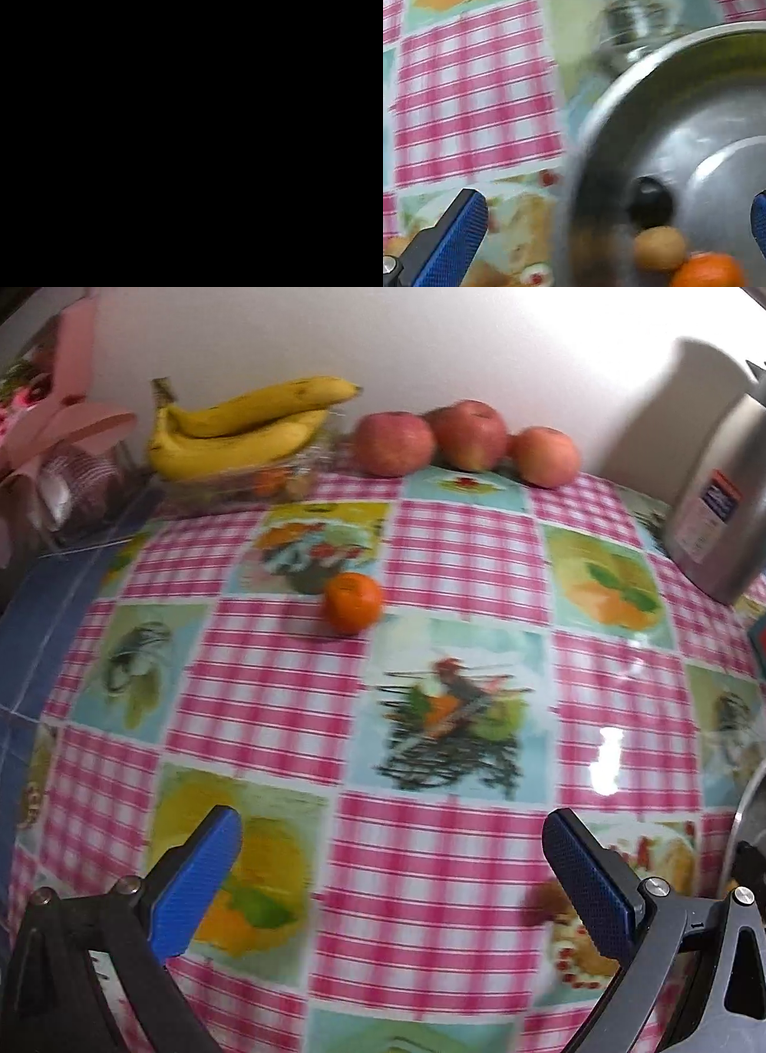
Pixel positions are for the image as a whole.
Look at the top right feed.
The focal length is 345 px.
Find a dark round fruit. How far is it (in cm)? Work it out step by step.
Position in the image: (650, 200)
Opposite edges: (628, 205), (674, 198)
Apparent span = sqrt((674 - 628)**2 + (205 - 198)**2) = 47 px
True span ~ 2.4 cm
Distance from the camera = focal length * true span / apparent span = 345 * 2.4 / 47 = 17.6 cm
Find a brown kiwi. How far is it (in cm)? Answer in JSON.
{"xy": [659, 249], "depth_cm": 15.4}
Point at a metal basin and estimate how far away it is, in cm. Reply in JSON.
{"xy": [730, 59], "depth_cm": 19.4}
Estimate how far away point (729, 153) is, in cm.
19.2
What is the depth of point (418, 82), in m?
0.22
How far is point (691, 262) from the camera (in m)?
0.15
